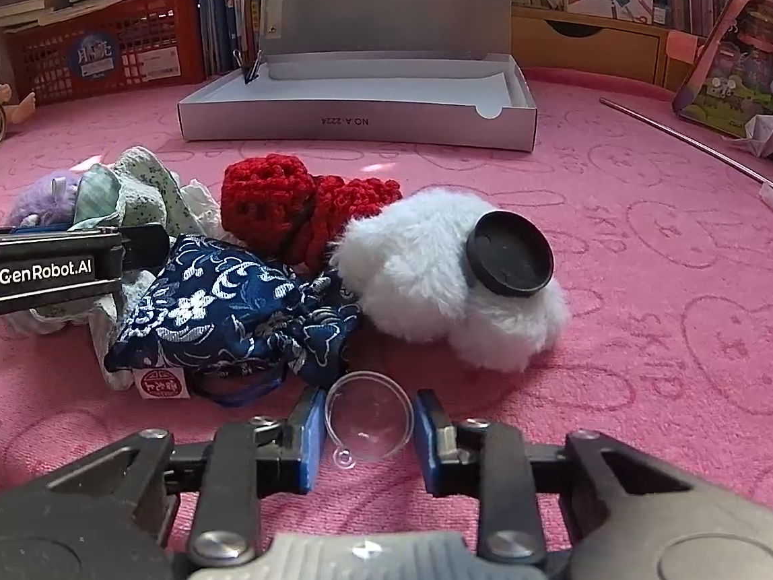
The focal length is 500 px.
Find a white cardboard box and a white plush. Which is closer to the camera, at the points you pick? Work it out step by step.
White cardboard box: at (386, 22), depth: about 55.6 cm
White plush: at (401, 259), depth: about 16.7 cm
Depths: 16.7 < 55.6
Answer: white plush
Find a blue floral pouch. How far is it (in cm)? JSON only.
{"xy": [222, 310], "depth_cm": 17.3}
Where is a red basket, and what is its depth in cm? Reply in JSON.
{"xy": [147, 40], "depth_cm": 60.7}
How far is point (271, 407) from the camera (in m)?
0.176
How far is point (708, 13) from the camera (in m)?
0.490
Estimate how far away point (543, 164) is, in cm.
34.9
